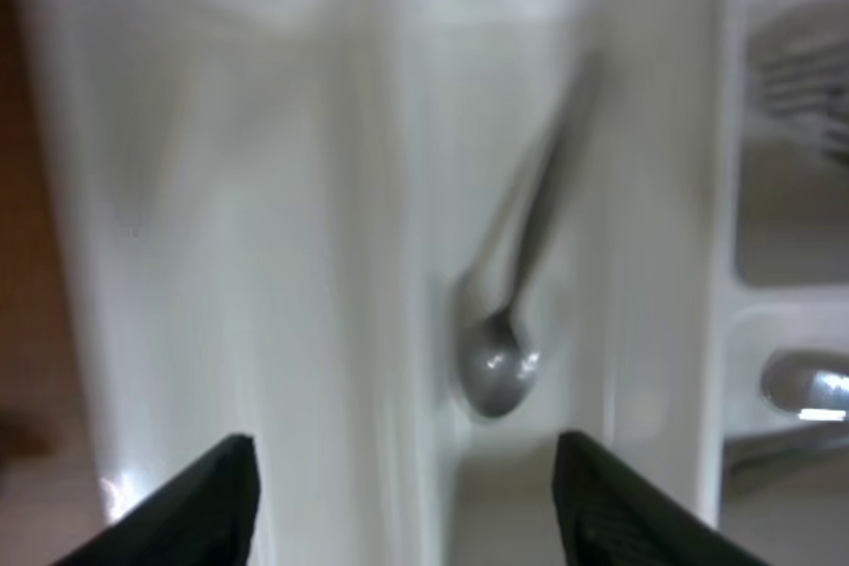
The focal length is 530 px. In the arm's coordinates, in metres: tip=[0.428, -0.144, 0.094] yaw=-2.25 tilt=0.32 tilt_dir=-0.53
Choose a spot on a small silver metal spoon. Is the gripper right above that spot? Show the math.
Small silver metal spoon: pixel (499, 345)
Spot straight below the gripper: (422, 327)
Error right in the picture ≈ 0.028 m
Error up in the picture ≈ -0.006 m
Picture right, in the arm's axes = (cos(yaw), sin(yaw)) = (cos(-2.25), sin(-2.25)) = (-0.628, -0.778)
Picture up, in the arm's axes = (-sin(yaw), cos(yaw)) = (0.778, -0.628)
Move = error right × picture right + error up × picture up = 0.028 × (-0.628, -0.778) + (-0.006) × (0.778, -0.628) = (-0.022, -0.018) m
Goal = tip + move = (0.428, -0.144) + (-0.022, -0.018) = (0.406, -0.162) m
Distance to move = √((-0.022)² + (-0.018)²) = 0.028 m
Lined up (within 0.02 m)? 0.028 ≥ 0.02, so no
